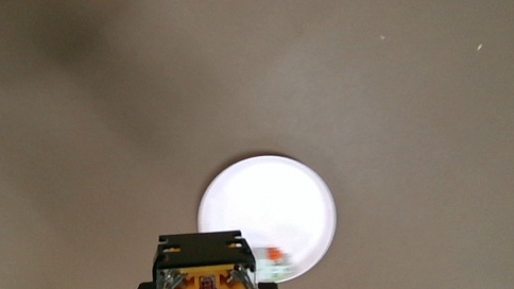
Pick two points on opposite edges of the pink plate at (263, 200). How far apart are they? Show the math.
Actual span ≈ 18.5 cm
Edge pixels: (222, 172), (323, 256)
Span in pixels = sqrt((323 - 222)^2 + (256 - 172)^2) = 131 px
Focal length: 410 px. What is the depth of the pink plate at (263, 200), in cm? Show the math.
Distance = focal length * actual span / span in pixels = 410 * 18.5 / 131 = 57.9 cm
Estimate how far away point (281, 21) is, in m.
0.527
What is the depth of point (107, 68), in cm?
53.9
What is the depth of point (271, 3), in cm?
52.3
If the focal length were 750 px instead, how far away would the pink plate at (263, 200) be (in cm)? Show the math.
Distance = focal length * actual span / span in pixels = 750 * 18.5 / 131 = 105.9 cm
